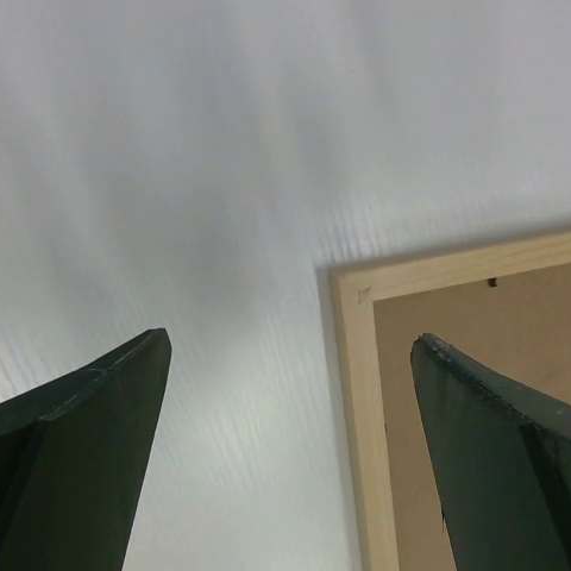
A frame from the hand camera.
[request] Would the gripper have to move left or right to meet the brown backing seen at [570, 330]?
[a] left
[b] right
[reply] [b] right
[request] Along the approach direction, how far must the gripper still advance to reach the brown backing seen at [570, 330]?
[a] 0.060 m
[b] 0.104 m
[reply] [a] 0.060 m
